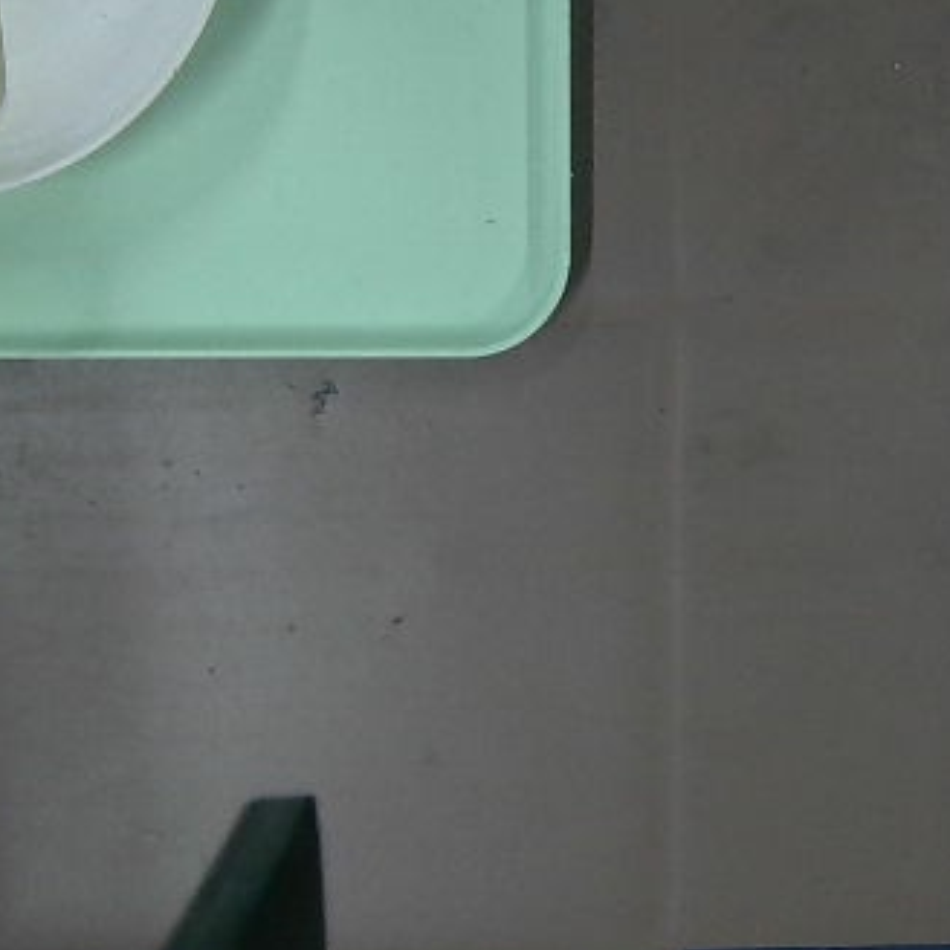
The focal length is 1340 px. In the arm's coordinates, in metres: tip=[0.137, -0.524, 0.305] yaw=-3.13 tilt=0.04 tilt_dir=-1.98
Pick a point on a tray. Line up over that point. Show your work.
Tray: at (349, 178)
Where the gripper would land: (646, 462)
Error right in the picture ≈ -0.098 m
Error up in the picture ≈ 0.098 m
Picture right, in the arm's axes = (cos(yaw), sin(yaw)) = (cos(-3.13), sin(-3.13)) = (-1.000, -0.012)
Picture up, in the arm's axes = (-sin(yaw), cos(yaw)) = (0.012, -1.000)
Move = error right * picture right + error up * picture up = -0.098 * (-1.000, -0.012) + 0.098 * (0.012, -1.000) = (0.099, -0.097) m
New position = tip + move = (0.137, -0.524) + (0.099, -0.097) = (0.236, -0.621) m
Distance to move = sqrt(0.099^2 + (-0.097)^2) = 0.139 m
Already lined up (within 0.02 m)? 0.139 >= 0.02, so no
